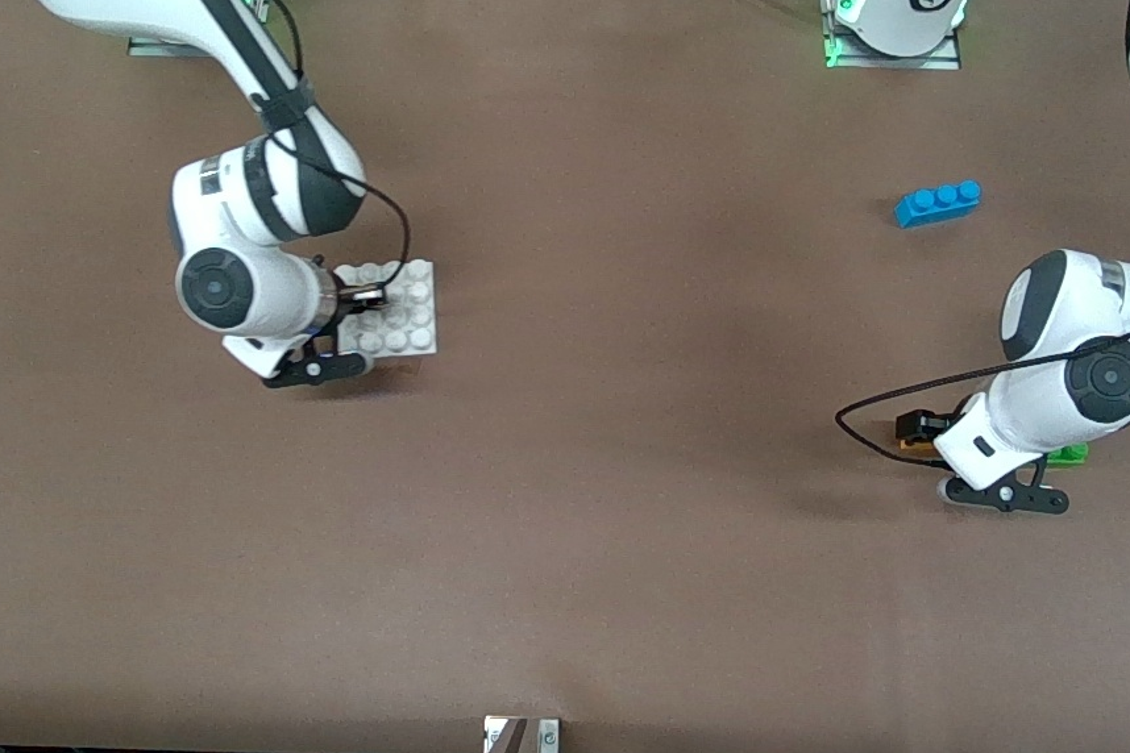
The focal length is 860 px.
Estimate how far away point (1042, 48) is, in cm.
126.5
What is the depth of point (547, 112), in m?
1.226
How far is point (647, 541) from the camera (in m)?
1.037
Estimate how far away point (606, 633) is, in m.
1.001
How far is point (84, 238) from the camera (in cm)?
116.9
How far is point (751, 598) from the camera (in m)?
1.015
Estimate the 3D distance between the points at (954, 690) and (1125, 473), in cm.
35.4
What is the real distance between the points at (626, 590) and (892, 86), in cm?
81.4
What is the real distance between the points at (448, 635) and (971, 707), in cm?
60.1
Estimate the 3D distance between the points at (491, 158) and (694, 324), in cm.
36.8
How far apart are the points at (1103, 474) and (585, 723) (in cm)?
70.5
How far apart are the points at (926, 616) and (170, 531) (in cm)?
90.5
